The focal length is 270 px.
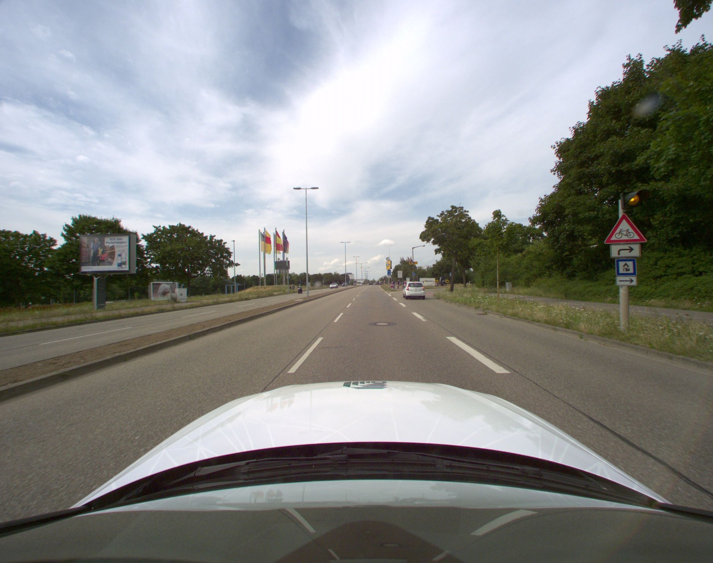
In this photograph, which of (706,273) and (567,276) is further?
(567,276)

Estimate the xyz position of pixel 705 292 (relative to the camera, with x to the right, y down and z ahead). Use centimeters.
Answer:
(1312, 47, 1018)

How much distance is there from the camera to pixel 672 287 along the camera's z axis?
37.3 ft

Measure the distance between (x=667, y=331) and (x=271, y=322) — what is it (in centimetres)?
1114

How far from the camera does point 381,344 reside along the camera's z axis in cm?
645

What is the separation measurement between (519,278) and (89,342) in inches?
1299

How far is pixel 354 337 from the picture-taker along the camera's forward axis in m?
7.31

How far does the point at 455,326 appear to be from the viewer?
352 inches

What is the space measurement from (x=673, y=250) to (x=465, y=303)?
9.17 metres

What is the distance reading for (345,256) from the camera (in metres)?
59.5

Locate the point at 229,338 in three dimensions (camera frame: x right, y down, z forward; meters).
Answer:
(-3.73, 1.62, 7.50)

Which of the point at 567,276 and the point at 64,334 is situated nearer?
the point at 64,334

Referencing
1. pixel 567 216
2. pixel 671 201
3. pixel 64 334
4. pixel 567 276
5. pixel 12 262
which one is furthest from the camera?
pixel 12 262

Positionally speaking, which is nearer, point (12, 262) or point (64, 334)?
point (64, 334)

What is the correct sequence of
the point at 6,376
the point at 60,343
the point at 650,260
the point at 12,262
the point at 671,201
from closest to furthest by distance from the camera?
the point at 6,376 < the point at 60,343 < the point at 671,201 < the point at 650,260 < the point at 12,262

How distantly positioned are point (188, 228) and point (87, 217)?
13379 mm

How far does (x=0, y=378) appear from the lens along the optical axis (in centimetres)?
401

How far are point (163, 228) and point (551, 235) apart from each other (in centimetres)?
5366

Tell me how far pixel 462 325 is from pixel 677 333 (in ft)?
15.6

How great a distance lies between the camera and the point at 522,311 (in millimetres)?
10413

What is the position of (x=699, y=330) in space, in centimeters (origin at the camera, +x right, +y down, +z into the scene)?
(689, 103, 544)

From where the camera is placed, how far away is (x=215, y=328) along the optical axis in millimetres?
8570

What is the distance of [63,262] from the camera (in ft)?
119
